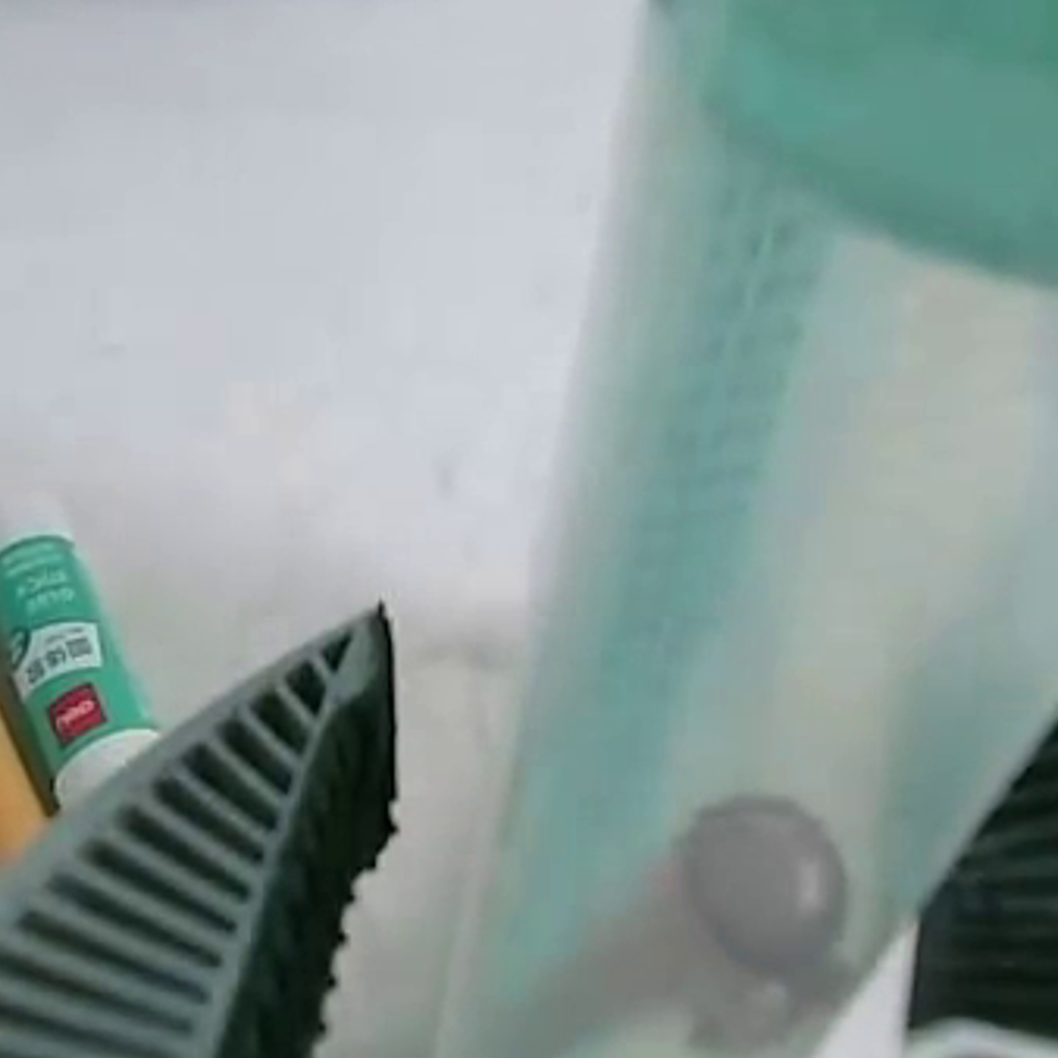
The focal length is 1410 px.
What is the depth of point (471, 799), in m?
0.251
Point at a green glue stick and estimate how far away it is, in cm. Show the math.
Pixel: (89, 718)
Opposite edges: (7, 664), (110, 626)
Size in the image = sqrt((110 - 7)^2 + (664 - 626)^2) = 110 px
True size: about 1.9 cm
Depth = focal length * true size / size in the image = 1410 * 1.9 / 110 = 24.4 cm
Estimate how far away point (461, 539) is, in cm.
29.3
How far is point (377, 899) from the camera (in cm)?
23.9
